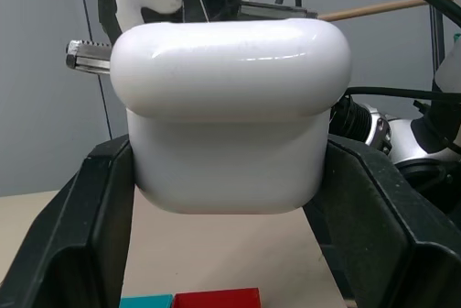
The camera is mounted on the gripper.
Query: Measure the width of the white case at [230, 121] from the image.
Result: Approximately 4.7 cm.
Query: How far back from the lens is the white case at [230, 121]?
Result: I'd say 7.7 cm.
